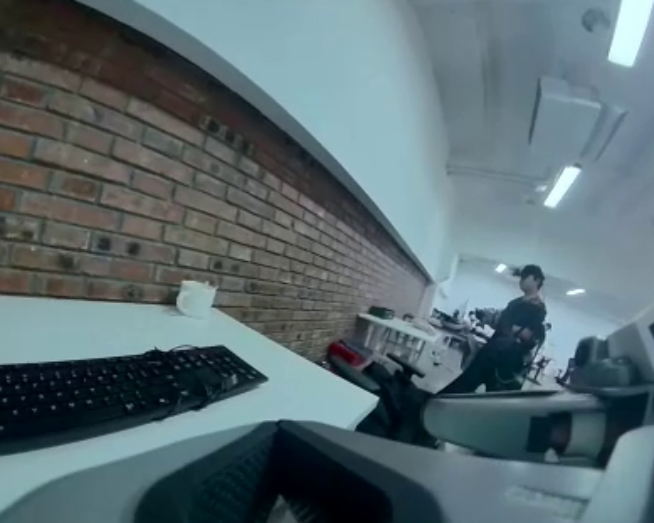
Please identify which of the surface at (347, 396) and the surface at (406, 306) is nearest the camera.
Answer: Between the surface at (406, 306) and the surface at (347, 396), the nearer to the camera turns out to be the surface at (347, 396).
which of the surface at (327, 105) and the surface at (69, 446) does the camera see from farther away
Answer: Between the surface at (327, 105) and the surface at (69, 446), the one lying at greater depth is the surface at (327, 105).
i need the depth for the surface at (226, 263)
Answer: The distance from the camera to the surface at (226, 263) comes out to 81.8 cm.
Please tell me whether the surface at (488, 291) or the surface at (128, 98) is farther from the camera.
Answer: Looking at the surface at (488, 291) and the surface at (128, 98), the one further back is the surface at (488, 291).
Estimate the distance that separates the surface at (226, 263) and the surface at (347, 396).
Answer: distance from the surface at (226, 263) to the surface at (347, 396) is roughly 58.7 cm
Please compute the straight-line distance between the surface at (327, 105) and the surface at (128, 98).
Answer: The distance of the surface at (327, 105) from the surface at (128, 98) is about 64.7 cm.
